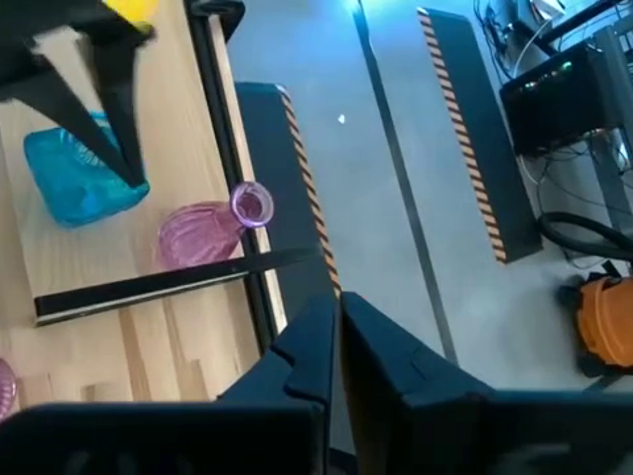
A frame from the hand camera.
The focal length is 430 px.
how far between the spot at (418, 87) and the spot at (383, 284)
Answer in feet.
3.5 feet
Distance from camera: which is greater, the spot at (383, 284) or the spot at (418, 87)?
the spot at (418, 87)
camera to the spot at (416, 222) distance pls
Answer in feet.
6.5 feet
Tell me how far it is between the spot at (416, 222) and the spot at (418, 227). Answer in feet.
0.1 feet
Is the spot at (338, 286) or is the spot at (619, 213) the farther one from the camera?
the spot at (619, 213)
